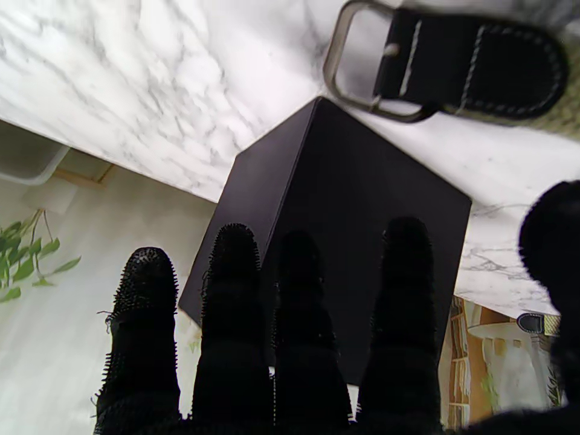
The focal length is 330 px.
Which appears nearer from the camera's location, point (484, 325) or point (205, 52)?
point (205, 52)

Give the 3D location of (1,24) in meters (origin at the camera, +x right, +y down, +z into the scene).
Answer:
(-0.191, -0.128, 0.222)

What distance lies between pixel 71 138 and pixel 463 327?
42.50 inches

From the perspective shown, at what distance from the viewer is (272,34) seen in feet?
0.505

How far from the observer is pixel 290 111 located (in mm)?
210

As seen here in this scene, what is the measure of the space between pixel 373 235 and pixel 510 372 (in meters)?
1.230

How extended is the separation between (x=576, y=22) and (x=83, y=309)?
2.073ft

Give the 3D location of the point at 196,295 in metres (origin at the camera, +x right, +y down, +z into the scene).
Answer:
(-0.067, 0.056, 0.239)

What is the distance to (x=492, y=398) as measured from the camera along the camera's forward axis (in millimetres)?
993

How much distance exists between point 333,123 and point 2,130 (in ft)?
2.145

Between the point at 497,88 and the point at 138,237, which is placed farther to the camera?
the point at 138,237

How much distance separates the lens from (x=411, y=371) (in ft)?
0.301

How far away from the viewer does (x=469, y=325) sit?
101.1cm

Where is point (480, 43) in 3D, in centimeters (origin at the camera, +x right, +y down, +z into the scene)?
(6.3, -5.7, 10.6)

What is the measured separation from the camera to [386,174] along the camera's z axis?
202mm

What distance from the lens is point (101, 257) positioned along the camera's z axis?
0.558 metres

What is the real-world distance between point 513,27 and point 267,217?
129 mm

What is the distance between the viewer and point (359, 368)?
183 millimetres

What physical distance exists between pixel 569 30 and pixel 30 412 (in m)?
0.679

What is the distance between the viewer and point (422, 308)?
0.334ft

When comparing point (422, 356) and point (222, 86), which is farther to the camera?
point (222, 86)

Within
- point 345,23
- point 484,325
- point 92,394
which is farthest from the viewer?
point 484,325

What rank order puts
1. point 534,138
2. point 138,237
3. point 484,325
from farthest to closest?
point 484,325, point 138,237, point 534,138
